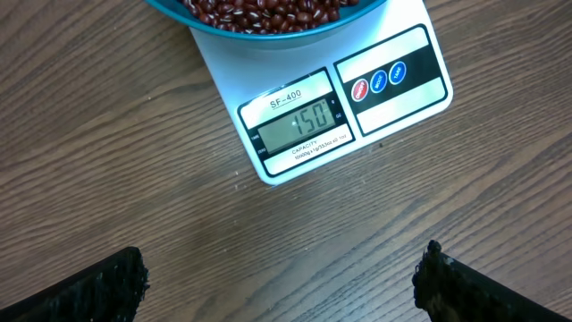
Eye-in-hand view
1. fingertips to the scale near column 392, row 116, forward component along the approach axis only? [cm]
13.0 cm more.
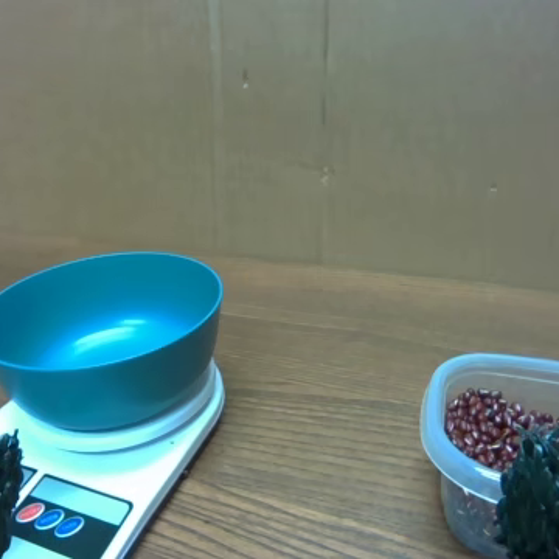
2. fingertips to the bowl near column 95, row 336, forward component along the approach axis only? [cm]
28.9 cm more.
